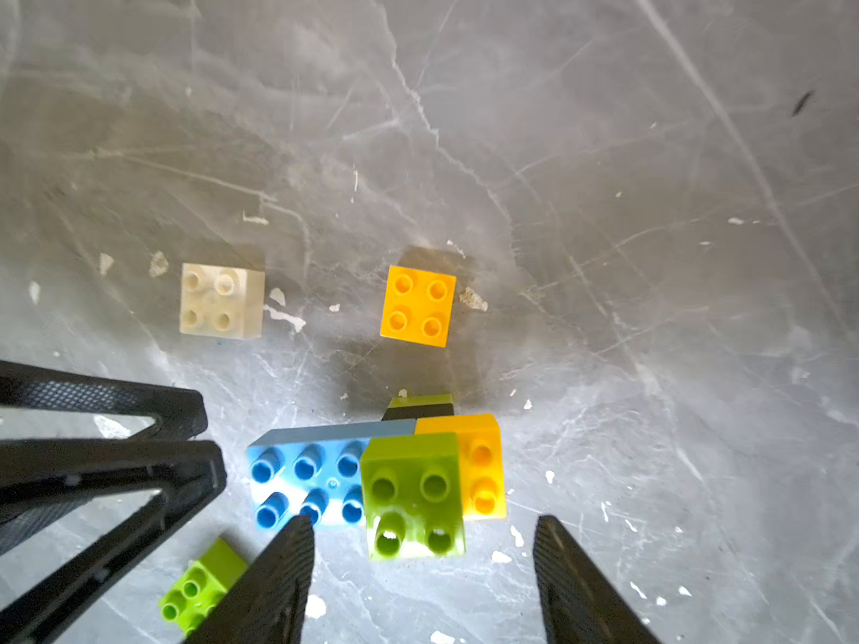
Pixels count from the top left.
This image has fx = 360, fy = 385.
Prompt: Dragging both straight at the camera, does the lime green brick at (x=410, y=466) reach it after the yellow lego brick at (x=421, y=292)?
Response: no

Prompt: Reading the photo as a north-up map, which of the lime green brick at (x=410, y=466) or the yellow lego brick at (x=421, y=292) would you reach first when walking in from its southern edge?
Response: the lime green brick

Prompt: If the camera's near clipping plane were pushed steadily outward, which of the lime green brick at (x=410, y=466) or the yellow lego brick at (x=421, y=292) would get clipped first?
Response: the lime green brick

